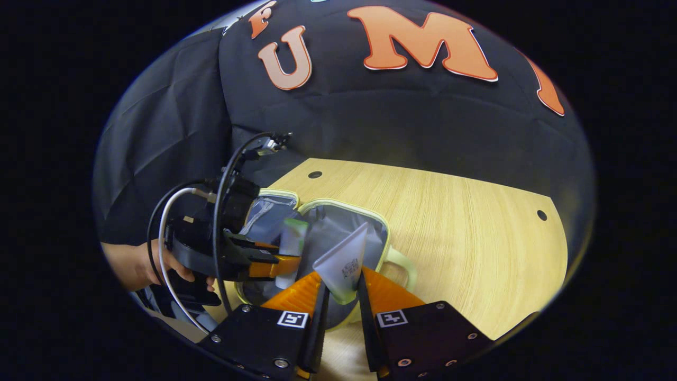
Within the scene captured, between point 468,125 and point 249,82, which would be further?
point 249,82

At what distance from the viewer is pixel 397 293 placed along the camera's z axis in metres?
0.089

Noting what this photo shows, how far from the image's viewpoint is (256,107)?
611mm

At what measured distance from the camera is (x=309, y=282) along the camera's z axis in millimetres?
109

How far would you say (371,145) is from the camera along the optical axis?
0.556m

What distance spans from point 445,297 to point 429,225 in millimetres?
197

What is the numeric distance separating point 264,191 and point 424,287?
47.1cm

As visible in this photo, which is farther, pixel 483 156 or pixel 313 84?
pixel 313 84

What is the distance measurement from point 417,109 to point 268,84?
57.7 cm

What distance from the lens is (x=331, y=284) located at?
10.2 centimetres

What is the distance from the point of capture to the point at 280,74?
456 millimetres

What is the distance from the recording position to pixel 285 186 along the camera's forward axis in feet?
1.942

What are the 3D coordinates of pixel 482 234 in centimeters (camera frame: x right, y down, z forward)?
(33.9, 10.6, 29.7)

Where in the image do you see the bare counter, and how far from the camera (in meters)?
(449, 222), 0.353 meters

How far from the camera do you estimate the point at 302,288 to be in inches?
3.99

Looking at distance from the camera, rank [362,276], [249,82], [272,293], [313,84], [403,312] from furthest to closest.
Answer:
[249,82]
[313,84]
[272,293]
[362,276]
[403,312]

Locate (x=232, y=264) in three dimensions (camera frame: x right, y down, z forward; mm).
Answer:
(-111, 80, 135)

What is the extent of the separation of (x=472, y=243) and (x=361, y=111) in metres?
0.513

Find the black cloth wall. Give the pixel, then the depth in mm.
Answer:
(396, 121), 445 mm

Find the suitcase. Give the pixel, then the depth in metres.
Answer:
(338, 225), 0.380 metres
